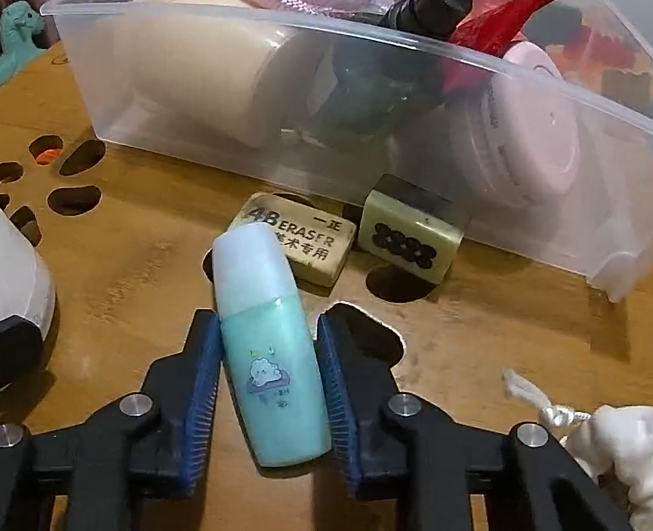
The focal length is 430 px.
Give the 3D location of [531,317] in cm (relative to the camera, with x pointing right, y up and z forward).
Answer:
(7.5, -2.0, 14.2)

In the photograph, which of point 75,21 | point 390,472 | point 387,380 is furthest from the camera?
point 75,21

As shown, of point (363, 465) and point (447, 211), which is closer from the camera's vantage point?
point (363, 465)

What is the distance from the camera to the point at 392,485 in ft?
0.235

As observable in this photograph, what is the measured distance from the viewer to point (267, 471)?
4.20 inches

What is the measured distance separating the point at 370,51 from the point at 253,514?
0.424 ft

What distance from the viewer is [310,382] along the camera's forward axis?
0.108 m

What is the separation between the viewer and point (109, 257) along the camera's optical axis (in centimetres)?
14.2

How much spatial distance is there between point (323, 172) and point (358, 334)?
0.061m

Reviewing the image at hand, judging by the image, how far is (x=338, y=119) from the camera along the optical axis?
13.2 cm

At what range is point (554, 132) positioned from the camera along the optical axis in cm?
10.8

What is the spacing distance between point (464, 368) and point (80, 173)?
0.175m

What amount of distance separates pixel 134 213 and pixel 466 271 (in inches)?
5.07

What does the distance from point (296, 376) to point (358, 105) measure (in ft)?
0.265

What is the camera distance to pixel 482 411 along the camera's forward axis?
0.399ft

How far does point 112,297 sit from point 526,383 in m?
0.143

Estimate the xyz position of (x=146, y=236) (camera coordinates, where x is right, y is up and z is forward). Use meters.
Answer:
(-0.067, 0.010, 0.149)

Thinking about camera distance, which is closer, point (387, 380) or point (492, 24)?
point (387, 380)

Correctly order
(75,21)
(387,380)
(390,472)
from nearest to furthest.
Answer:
(390,472), (387,380), (75,21)

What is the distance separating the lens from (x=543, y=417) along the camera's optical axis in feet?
0.390

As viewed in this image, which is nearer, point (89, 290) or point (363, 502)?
point (363, 502)

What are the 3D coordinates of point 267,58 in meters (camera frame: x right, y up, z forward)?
(-0.017, 0.063, 0.118)

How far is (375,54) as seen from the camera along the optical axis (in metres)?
0.107
